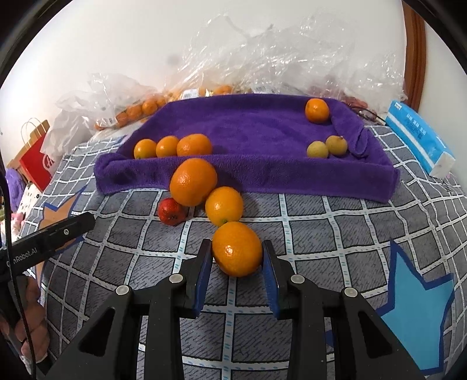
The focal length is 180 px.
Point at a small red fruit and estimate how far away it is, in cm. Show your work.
Location: (171, 211)
Endpoints: (158, 204), (184, 221)
Apparent size = √((184 - 158)² + (221 - 204)²) = 31 px
Physical size ≈ 2.6 cm
Depth = focal length × physical size / apparent size = 180 × 2.6 / 31 = 15.1 cm
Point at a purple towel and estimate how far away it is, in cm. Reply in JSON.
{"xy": [248, 129], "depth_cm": 25.2}
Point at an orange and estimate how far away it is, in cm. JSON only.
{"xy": [236, 248], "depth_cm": 10.1}
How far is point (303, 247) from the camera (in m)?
0.128
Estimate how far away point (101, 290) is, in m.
0.103
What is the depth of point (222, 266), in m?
0.103
